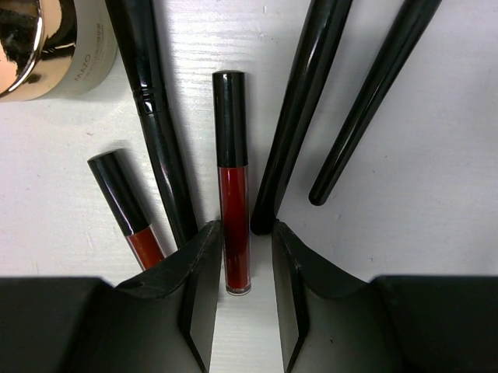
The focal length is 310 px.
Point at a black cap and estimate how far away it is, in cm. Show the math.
Pixel: (229, 88)
Opposite edges: (228, 70), (232, 167)
Span in pixels = √((232 − 228)² + (167 − 70)²) = 97 px
Actual span ≈ 3.8 cm
Depth = focal length × actual span / span in pixels = 310 × 3.8 / 97 = 12.1 cm
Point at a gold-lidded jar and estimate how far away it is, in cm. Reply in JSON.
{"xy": [57, 43], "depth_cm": 9.2}
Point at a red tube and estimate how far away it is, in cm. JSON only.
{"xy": [232, 178], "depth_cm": 13.1}
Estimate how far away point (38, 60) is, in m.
0.088
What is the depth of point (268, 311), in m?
0.166
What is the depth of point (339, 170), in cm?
13.2
